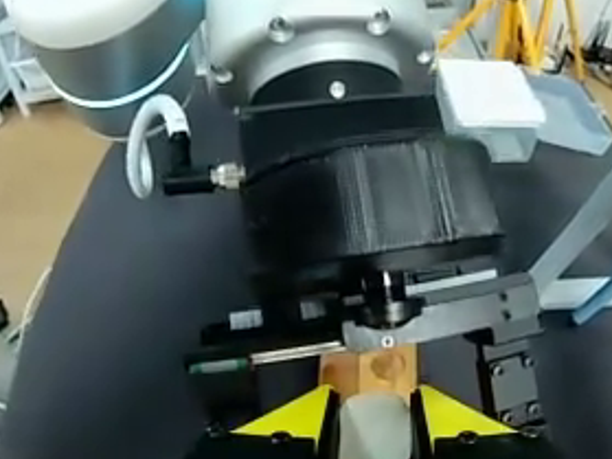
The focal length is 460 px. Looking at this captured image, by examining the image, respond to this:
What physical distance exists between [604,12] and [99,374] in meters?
2.69

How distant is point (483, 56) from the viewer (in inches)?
74.65

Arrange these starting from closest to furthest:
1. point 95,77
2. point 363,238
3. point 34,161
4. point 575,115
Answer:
point 363,238
point 95,77
point 575,115
point 34,161

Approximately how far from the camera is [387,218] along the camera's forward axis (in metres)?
0.09

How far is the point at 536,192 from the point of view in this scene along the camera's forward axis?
1.523ft

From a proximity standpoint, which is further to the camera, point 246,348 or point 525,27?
point 525,27

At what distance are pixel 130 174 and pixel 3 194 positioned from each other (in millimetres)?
1938

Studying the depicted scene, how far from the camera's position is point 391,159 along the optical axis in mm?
93

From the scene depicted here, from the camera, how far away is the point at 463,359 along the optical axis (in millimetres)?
353

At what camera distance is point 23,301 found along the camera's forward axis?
1386 millimetres

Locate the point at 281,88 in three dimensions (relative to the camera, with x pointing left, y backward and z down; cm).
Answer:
(0.9, -15.8, -4.9)

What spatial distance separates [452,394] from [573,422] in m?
0.10

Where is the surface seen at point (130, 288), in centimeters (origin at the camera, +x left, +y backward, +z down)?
(17.4, -43.1, 5.7)

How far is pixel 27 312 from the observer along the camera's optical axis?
135.6 centimetres

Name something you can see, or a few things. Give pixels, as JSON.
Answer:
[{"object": "stopper", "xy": [369, 431]}]

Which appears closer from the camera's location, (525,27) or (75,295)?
(75,295)

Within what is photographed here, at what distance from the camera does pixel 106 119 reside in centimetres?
26.8

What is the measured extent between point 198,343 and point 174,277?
0.255 ft
